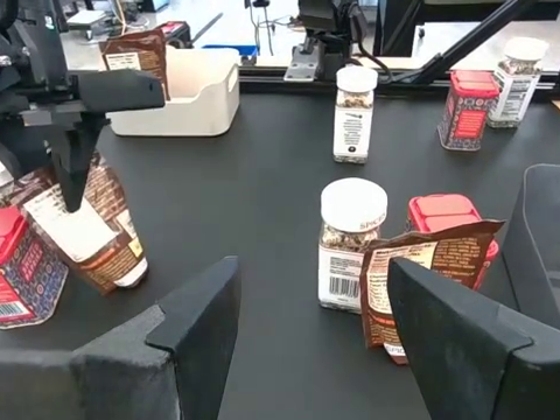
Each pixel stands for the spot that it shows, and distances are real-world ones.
Distance (the spot at (466, 240), the spot at (173, 238)) - 28cm
sensor-to-spot at (431, 23) distance - 94cm
dist the spot at (133, 203) to the spot at (511, 226) - 39cm
